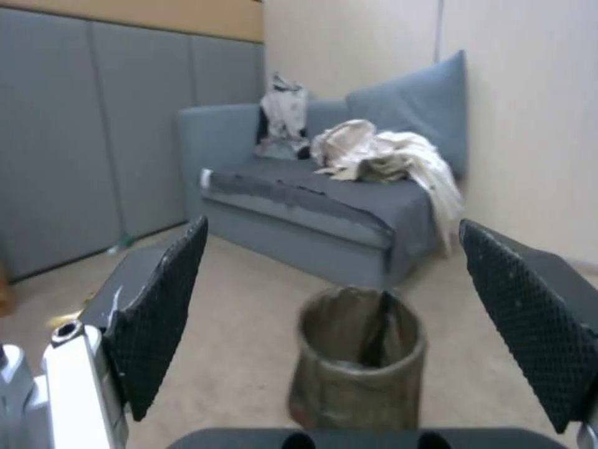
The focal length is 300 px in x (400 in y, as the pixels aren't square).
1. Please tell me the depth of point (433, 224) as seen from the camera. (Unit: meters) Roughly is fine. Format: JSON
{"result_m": 1.3}
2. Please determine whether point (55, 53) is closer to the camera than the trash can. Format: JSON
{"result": false}
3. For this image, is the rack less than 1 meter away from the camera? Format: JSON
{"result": null}
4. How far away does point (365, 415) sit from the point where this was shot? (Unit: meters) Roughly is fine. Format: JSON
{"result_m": 0.5}
